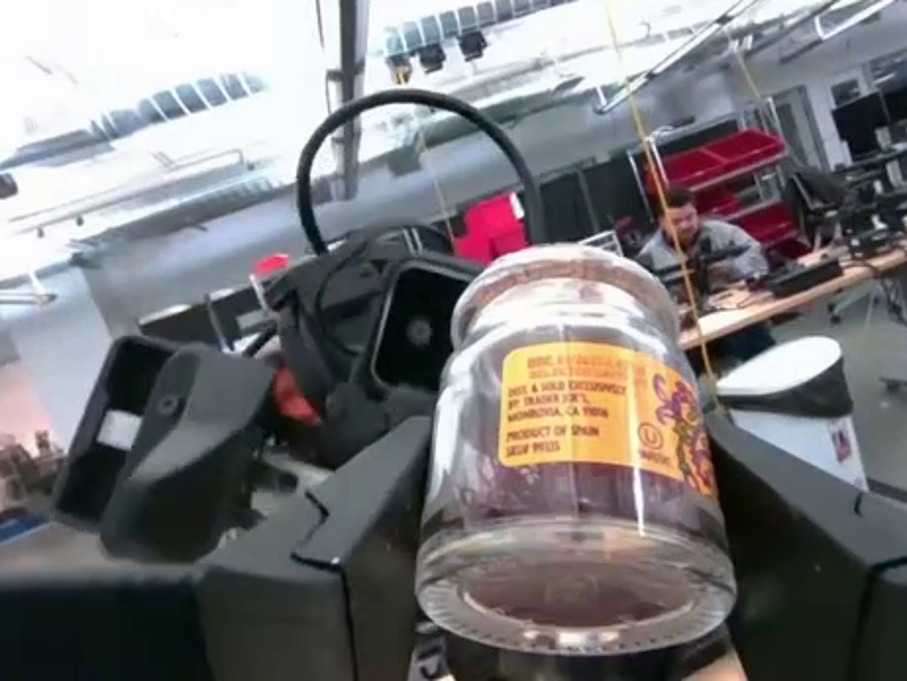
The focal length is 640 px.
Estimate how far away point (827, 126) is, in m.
4.938
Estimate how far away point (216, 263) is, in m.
4.759
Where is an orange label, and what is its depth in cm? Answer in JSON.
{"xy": [599, 407], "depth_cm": 7.8}
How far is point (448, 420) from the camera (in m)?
0.086
